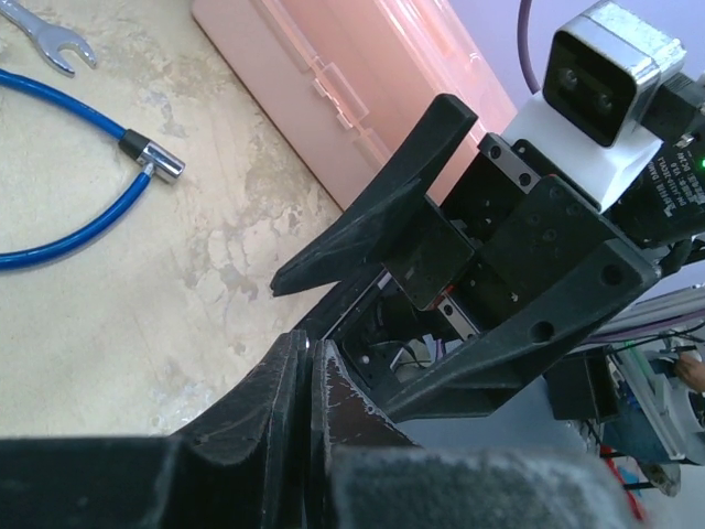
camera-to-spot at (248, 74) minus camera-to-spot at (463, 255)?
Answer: 13.6 inches
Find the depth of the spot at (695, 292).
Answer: 27.3 inches
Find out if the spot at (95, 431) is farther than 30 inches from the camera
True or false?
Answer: false
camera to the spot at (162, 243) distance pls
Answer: 17.2 inches
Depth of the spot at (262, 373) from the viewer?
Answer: 4.2 inches
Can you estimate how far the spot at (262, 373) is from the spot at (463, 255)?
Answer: 5.9 inches
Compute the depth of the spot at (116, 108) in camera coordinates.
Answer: 17.8 inches
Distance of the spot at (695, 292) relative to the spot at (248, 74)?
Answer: 27.2 inches
